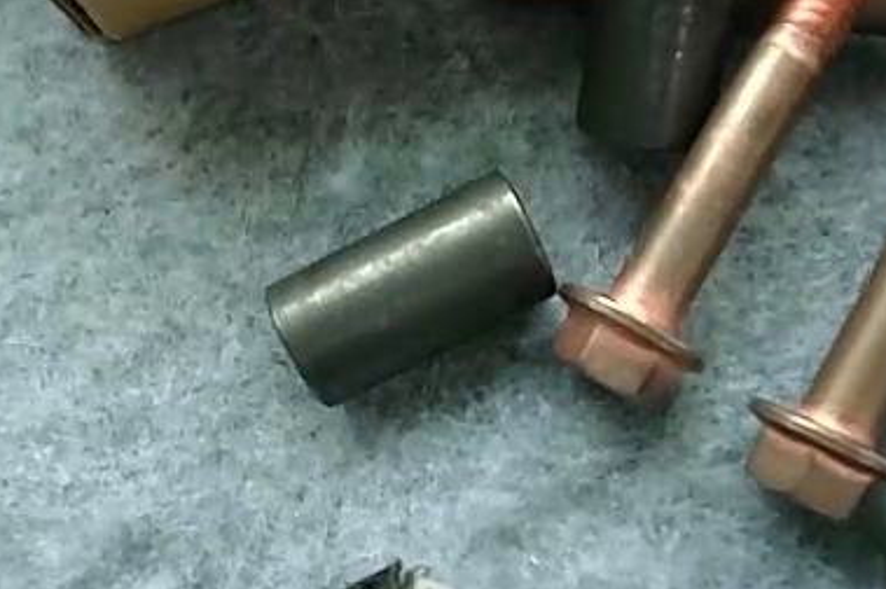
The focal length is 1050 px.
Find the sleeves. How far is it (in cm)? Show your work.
Position in the image: (407, 314)
Opposite edges: (289, 354), (535, 229)
Span in the image = sqrt((535 - 289)^2 + (354 - 229)^2) = 276 px
Actual span ≈ 3.4 cm
Depth = focal length * actual span / span in the image = 1050 * 3.4 / 276 = 12.9 cm
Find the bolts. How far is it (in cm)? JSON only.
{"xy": [737, 125], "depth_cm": 12.7}
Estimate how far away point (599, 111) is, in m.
0.133
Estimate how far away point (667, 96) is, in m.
0.129
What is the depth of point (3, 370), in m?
0.152
